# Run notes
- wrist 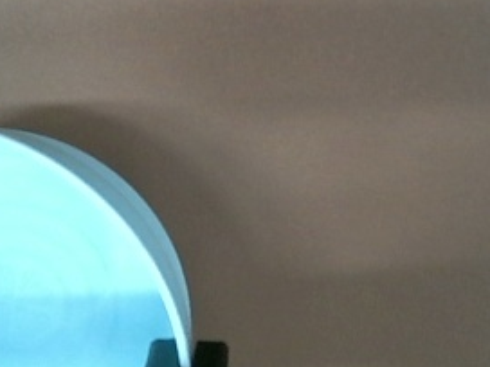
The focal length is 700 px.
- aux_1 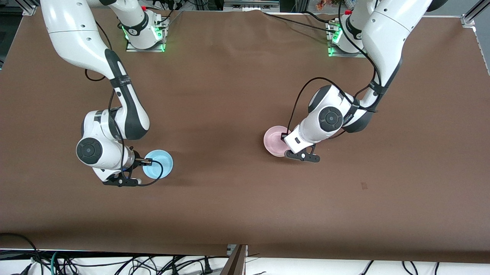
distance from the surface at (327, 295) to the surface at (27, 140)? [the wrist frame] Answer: Approximately 9 cm.
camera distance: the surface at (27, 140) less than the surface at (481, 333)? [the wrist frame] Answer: Yep.
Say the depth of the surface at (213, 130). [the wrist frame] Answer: Approximately 18 cm.
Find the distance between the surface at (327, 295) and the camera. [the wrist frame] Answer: Approximately 20 cm.
